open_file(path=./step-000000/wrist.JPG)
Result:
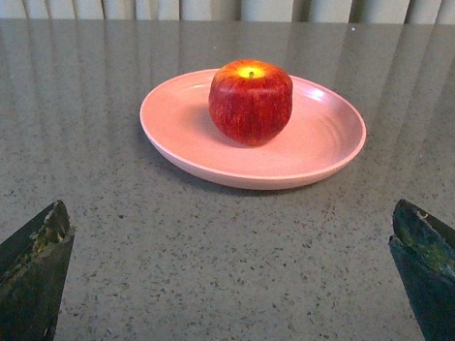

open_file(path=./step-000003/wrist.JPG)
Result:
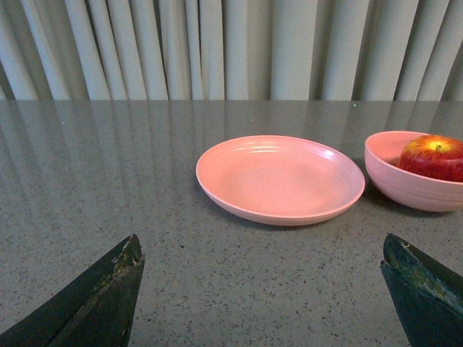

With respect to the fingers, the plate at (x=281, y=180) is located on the right.
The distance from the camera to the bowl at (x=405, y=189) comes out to 28.0 cm.
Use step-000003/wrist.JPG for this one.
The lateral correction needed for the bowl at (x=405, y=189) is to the right.
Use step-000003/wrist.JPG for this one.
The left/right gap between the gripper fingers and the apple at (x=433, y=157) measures 20.3 cm right.
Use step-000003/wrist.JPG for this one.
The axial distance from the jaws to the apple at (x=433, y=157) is 19.1 cm.
